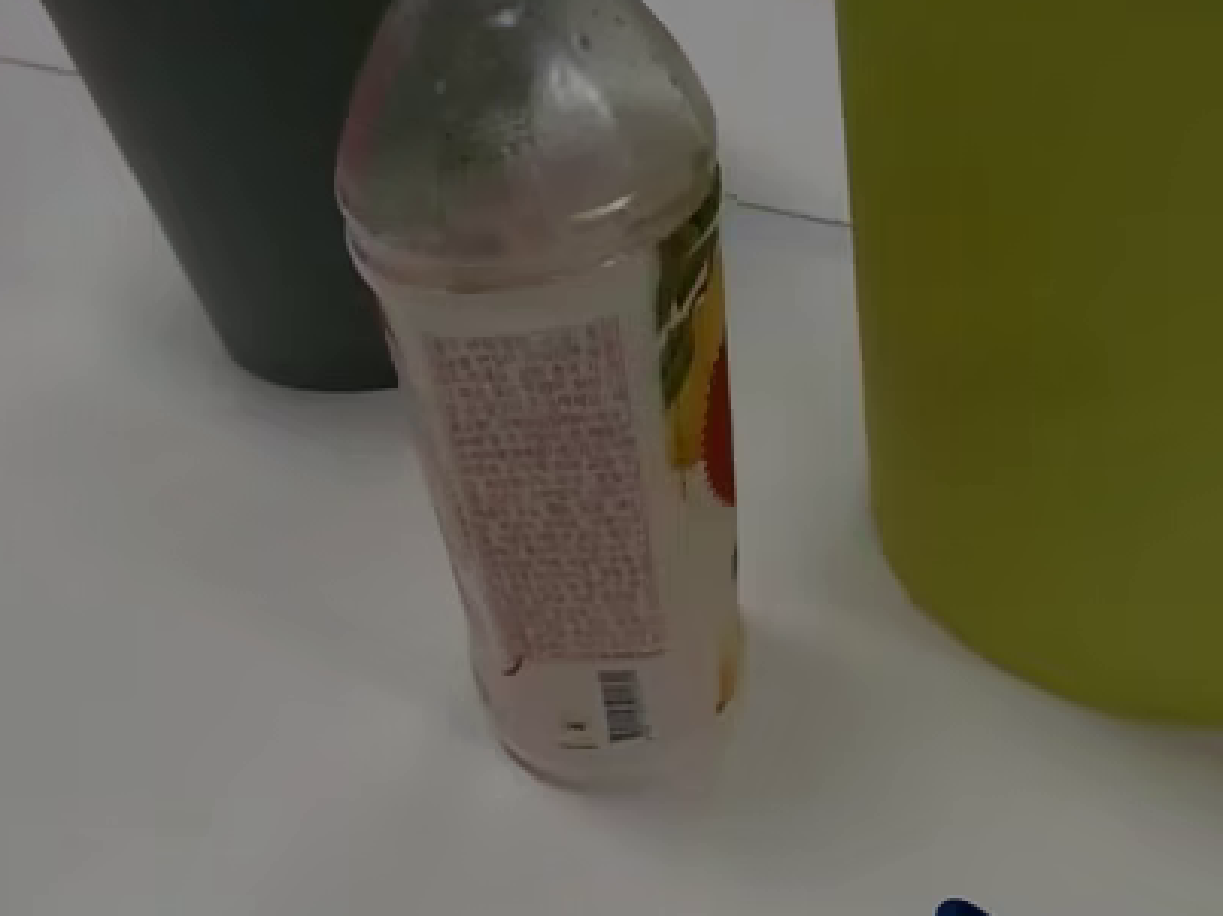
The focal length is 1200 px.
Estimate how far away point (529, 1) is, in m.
0.183
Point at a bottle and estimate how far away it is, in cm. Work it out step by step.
Position in the image: (538, 210)
Edges: (358, 272), (717, 234)
Size in pixels = √((717 − 358)² + (272 − 234)²) = 361 px
Real size ≈ 6.3 cm
Distance = focal length × real size / size in pixels = 1200 × 6.3 / 361 = 20.9 cm
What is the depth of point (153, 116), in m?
0.361
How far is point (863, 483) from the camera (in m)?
0.350
